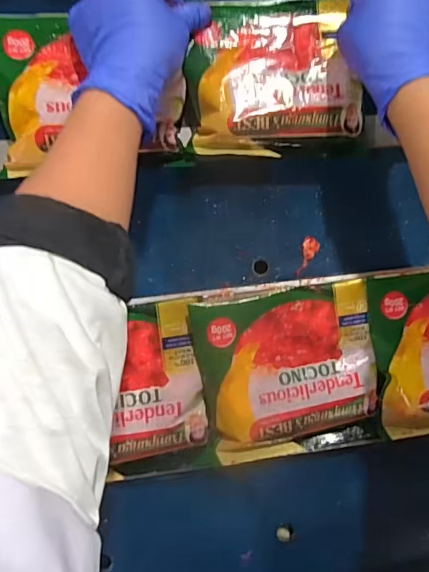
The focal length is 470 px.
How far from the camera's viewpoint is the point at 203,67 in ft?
1.205

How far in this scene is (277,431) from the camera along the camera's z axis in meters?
0.373

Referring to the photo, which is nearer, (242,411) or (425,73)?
(425,73)

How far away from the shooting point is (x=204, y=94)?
364 millimetres

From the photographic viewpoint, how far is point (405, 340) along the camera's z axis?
1.236 ft

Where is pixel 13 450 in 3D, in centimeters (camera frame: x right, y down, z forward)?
(-8.1, 6.6, 20.8)

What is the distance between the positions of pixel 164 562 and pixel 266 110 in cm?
37.4

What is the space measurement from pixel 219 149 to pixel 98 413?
0.221 metres

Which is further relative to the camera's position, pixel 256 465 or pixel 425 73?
pixel 256 465

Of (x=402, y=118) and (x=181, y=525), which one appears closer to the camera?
(x=402, y=118)

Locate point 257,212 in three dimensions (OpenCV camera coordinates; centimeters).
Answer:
(3.8, -6.4, 40.4)

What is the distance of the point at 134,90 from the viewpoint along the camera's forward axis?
11.08 inches

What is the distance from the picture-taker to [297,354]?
1.238 ft

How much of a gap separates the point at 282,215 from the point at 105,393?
223 mm

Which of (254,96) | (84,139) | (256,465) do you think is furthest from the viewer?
(256,465)

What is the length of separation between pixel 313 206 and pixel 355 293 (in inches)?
3.28

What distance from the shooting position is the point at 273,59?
1.202ft

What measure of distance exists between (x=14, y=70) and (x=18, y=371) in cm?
27.0

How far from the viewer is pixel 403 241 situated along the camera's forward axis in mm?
404

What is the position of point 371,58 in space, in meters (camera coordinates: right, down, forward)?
(0.108, -0.156, 0.306)

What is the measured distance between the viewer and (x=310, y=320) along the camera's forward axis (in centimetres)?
37.5

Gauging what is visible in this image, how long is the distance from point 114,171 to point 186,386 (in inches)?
7.01

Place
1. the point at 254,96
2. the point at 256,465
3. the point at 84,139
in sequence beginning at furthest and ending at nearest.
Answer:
the point at 256,465, the point at 254,96, the point at 84,139
